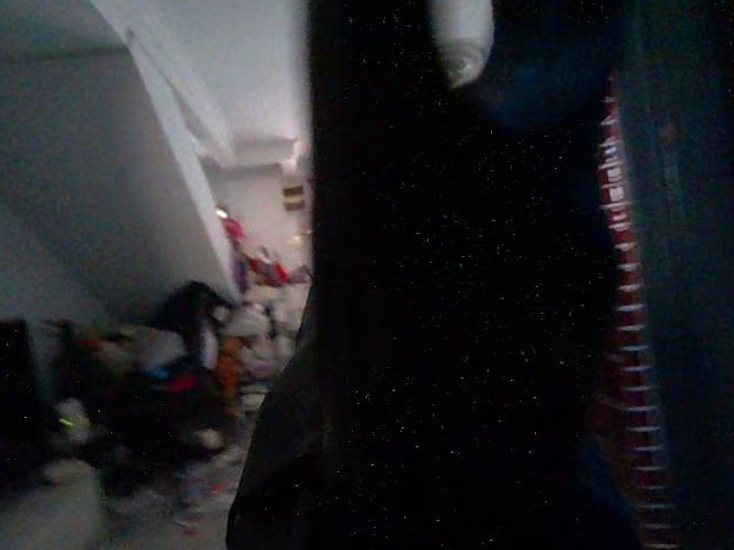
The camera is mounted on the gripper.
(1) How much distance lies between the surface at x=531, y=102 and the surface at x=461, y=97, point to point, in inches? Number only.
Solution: 0.4
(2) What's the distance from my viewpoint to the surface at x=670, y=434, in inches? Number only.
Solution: 18.1
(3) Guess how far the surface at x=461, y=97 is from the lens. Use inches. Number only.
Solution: 2.7
